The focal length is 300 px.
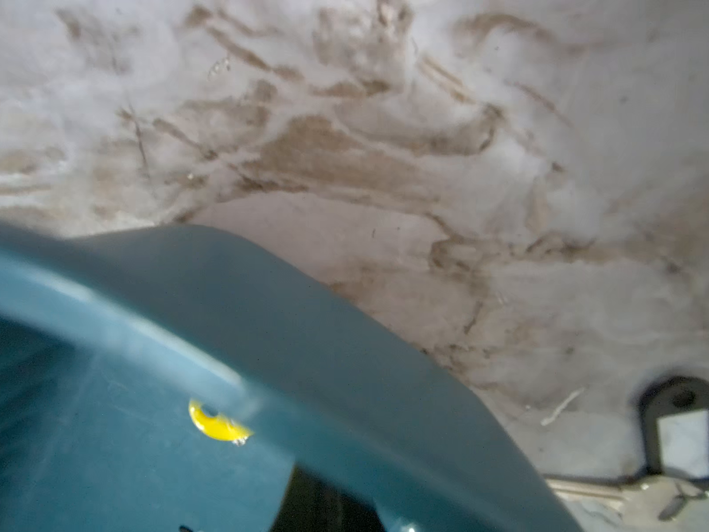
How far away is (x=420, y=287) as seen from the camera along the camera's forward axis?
94 millimetres

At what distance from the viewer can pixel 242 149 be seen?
3.16 inches

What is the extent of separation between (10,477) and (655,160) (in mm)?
222

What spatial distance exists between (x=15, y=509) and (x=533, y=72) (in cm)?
21.9

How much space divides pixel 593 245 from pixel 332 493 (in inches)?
3.73

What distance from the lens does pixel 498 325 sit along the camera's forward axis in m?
0.099

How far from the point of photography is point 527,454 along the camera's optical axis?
113mm

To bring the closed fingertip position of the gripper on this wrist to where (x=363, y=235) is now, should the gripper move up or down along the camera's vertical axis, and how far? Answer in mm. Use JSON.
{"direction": "up", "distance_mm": 59}

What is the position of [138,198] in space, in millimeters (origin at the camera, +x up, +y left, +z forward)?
(18, 63, 82)

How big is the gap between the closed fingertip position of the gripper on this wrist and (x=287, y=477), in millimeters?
29

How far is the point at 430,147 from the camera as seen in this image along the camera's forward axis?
3.29 inches

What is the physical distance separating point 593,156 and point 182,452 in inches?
6.13

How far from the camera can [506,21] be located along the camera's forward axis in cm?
7.7

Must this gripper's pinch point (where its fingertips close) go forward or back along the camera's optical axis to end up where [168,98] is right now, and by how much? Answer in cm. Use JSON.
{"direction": "back", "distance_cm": 1.9}

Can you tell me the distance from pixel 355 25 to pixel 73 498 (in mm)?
178

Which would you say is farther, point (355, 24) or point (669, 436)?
point (669, 436)

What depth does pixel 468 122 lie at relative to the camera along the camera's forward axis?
8.3 centimetres

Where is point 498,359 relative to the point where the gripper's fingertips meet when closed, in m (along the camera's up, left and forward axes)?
(0.022, -0.055, 0.007)

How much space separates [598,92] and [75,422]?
0.183m

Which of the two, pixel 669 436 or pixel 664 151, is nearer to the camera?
pixel 664 151

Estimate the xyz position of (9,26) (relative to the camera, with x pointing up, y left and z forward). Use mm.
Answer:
(58, 89, 69)

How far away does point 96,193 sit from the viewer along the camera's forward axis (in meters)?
0.080

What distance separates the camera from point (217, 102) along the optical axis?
7.7cm

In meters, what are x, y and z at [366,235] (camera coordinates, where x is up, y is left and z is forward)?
(0.008, -0.003, 0.089)
